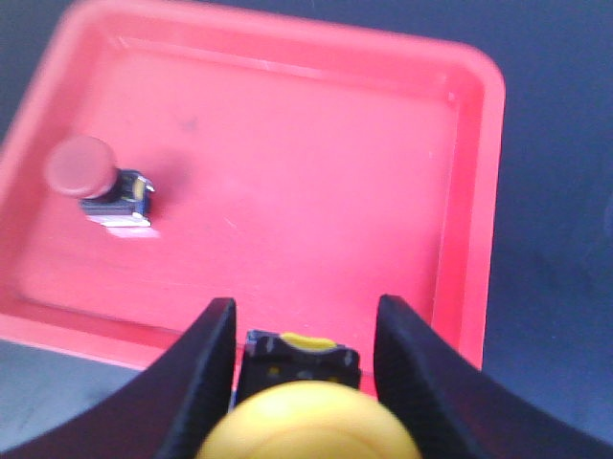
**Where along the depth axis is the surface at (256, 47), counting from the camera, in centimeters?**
~37.0 cm

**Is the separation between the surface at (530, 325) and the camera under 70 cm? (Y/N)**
Y

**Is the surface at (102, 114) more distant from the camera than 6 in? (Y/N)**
Y

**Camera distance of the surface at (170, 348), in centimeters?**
~8.8 cm

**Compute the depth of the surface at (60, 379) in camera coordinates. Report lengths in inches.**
~12.1 in

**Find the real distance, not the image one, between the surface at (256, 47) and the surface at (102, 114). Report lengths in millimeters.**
~130 mm

